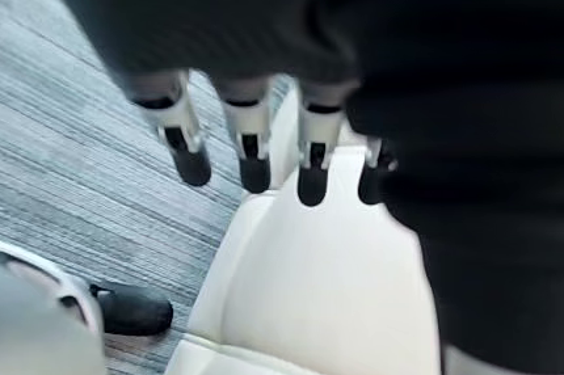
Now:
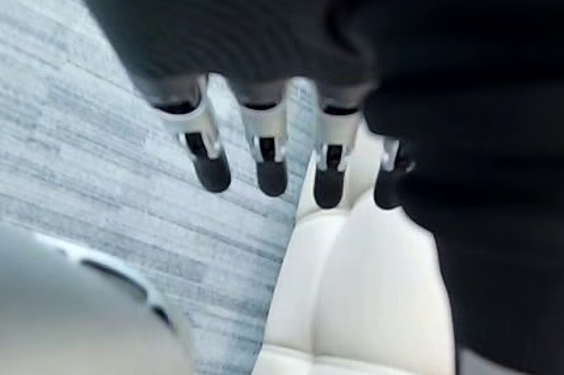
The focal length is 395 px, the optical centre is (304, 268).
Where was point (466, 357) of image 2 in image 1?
on the gripper
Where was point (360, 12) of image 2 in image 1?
on the gripper
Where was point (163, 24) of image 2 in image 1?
on the gripper
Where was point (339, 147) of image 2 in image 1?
moved
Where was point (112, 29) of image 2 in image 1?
on the gripper
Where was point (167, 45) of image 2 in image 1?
on the gripper
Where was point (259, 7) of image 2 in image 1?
on the gripper
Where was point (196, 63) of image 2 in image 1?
on the gripper
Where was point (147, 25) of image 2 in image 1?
on the gripper
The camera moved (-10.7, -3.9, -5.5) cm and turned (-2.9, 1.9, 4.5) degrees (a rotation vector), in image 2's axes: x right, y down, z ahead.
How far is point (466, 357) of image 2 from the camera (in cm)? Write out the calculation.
Same point in image 1: it moves with the camera, so can't triangulate
Depth by eye ≈ 7.0 cm
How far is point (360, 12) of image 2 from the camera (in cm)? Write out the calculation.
Same point in image 1: it moves with the camera, so can't triangulate
Depth by eye ≈ 4.9 cm
